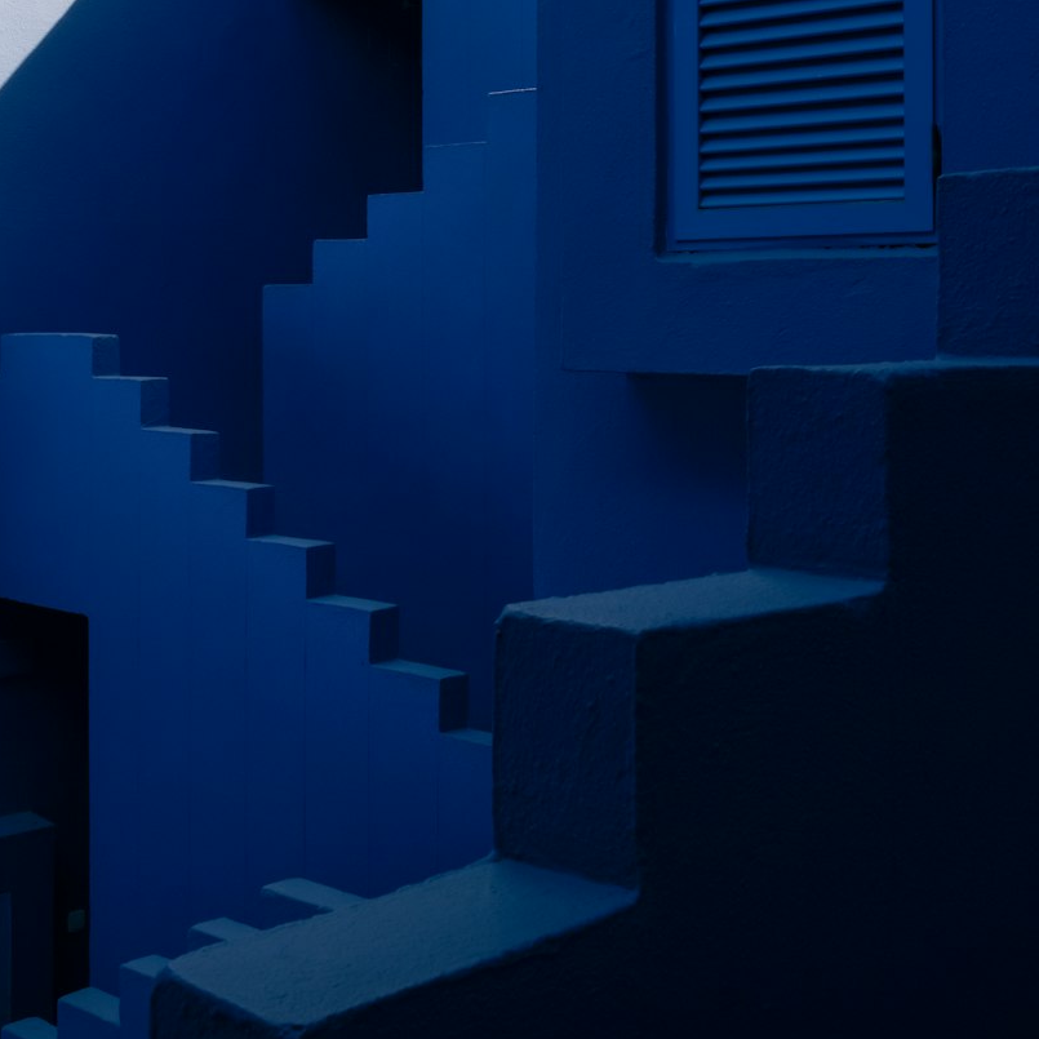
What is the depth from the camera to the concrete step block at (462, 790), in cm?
442.6
